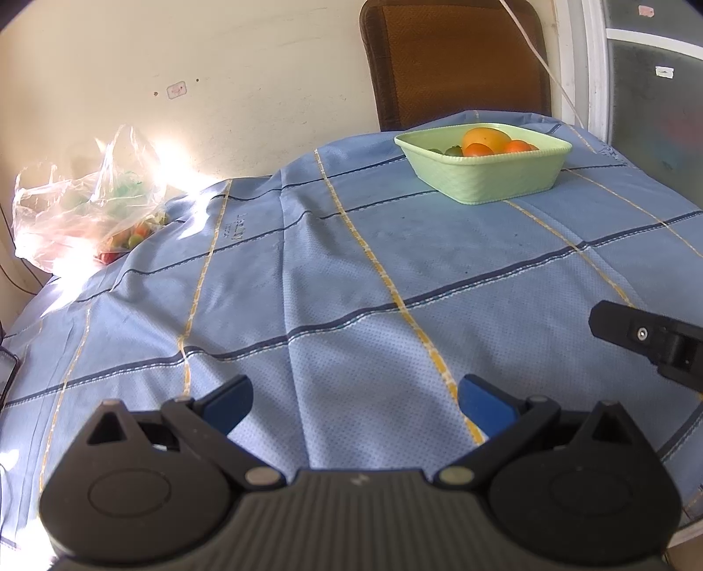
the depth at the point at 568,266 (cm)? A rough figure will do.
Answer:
21 centimeters
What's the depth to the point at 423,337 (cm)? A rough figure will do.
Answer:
18 centimeters
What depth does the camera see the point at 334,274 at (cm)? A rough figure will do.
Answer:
24 centimeters
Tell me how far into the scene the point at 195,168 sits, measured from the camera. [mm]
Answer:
486 millimeters
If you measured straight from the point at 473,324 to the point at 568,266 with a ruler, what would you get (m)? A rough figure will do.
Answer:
0.10 meters
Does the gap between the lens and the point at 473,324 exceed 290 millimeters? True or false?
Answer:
false
